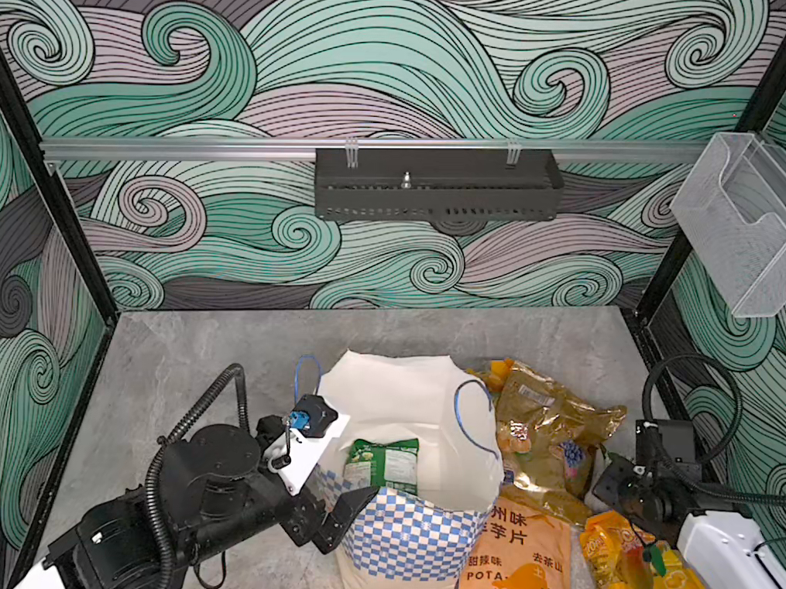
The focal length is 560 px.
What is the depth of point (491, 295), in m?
1.25
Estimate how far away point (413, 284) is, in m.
1.25
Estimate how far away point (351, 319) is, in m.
1.24
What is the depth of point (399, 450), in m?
0.99
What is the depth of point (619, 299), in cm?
128.7
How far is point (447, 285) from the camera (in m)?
1.25
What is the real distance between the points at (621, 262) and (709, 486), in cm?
71.2
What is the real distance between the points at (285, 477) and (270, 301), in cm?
77.5
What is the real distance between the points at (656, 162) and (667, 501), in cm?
69.5
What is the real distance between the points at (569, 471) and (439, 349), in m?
0.37
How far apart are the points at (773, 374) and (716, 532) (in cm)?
52.4
